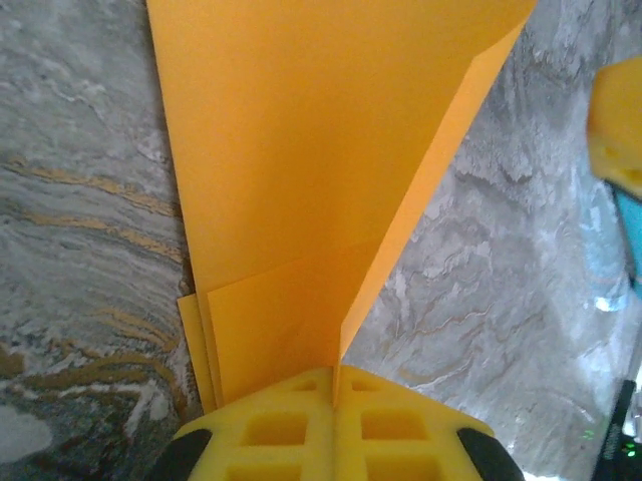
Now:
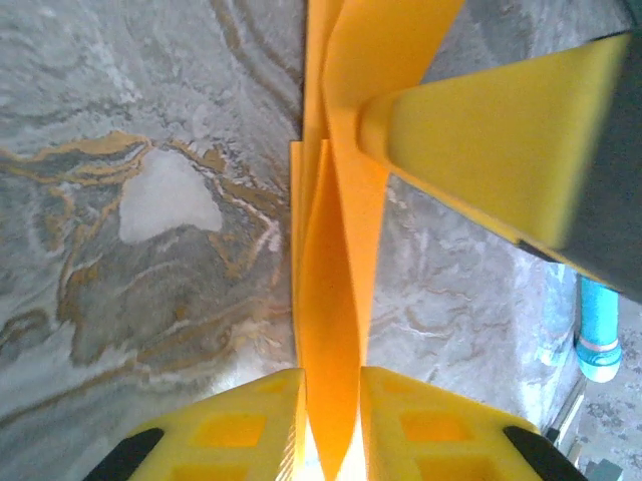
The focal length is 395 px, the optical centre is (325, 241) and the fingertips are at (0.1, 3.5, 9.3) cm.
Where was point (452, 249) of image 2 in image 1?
[444, 271]
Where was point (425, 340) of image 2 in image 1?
[437, 388]
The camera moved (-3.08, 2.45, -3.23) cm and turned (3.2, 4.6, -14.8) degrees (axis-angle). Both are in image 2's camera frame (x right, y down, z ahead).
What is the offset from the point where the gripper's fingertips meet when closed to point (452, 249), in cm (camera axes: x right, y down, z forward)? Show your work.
In image 1: (444, 271)
Lens distortion: small
Corrected for the turn = (444, 271) rotated by (-3.2, -4.6, 14.8) degrees = (397, 317)
Parallax in y = 317 - 249 = 68 px
Pixels from centre = 317 - 241 = 76 px
Depth = (focal length * move down - pixels from centre * move ahead) / parallax = (395 * 2.45 - 76 * (-3.23)) / 68 = (967.75 - (-245.48)) / 68 = 1213.23 / 68 = 17.8 cm
Right of the camera = (x - centre x) * depth / focal length = (452 - 325) * 17.8 / 395 = 5.7 cm
Down from the camera = (y - centre y) * depth / focal length = (249 - 241) * 17.8 / 395 = 0.4 cm
Offset = (right, down, depth) - fingertips = (5.7, 0.4, 17.8) - (0.1, 3.5, 9.3) = (5.6, -3.1, 8.5) cm
Would the fingertips close on that exact spot? no
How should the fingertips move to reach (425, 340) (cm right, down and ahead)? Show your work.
In image 1: (437, 388)
Lens distortion: small
Corrected for the turn = (437, 388) rotated by (-3.2, -4.6, 14.8) degrees = (362, 431)
Parallax in y = 431 - 340 = 91 px
Pixels from centre = 431 - 241 = 190 px
Depth = (focal length * move down - pixels from centre * move ahead) / parallax = (395 * 2.45 - 190 * (-3.23)) / 91 = (967.75 - (-613.7)) / 91 = 1581.45 / 91 = 17.4 cm
Right of the camera = (x - centre x) * depth / focal length = (425 - 325) * 17.4 / 395 = 4.4 cm
Down from the camera = (y - centre y) * depth / focal length = (340 - 241) * 17.4 / 395 = 4.4 cm
Offset = (right, down, depth) - fingertips = (4.4, 4.4, 17.4) - (0.1, 3.5, 9.3) = (4.3, 0.9, 8.1) cm
Would the fingertips close on that exact spot? no
